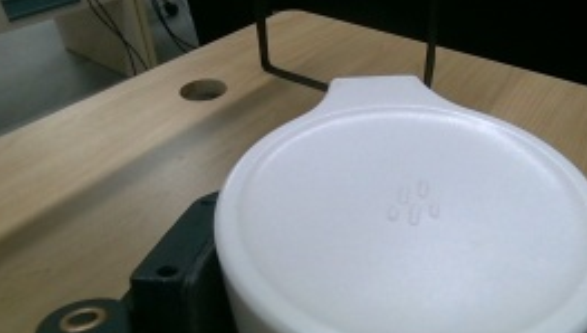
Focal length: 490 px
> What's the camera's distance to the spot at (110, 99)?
approx. 58.5 centimeters
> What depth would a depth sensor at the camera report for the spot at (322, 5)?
approx. 129.3 centimeters
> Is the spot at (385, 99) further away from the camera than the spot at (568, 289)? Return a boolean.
true
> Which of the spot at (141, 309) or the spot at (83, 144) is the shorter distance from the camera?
the spot at (141, 309)
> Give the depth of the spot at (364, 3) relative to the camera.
approx. 119.2 centimeters
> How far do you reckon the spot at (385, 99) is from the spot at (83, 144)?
approx. 46.7 centimeters
